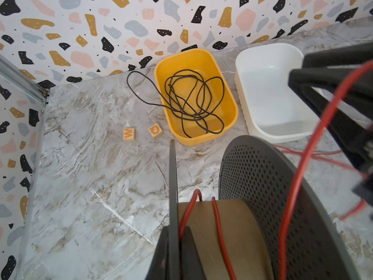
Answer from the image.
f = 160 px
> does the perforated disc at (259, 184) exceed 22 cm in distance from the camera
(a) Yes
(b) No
b
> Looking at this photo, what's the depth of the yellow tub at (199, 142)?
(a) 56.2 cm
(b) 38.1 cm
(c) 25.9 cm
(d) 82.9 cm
b
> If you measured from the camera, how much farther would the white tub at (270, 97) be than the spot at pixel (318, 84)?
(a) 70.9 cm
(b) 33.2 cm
b
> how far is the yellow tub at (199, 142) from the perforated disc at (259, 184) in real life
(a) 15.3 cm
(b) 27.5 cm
b
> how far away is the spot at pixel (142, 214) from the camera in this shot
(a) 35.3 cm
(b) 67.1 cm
a
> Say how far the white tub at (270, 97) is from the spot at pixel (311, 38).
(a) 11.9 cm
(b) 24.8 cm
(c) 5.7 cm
b
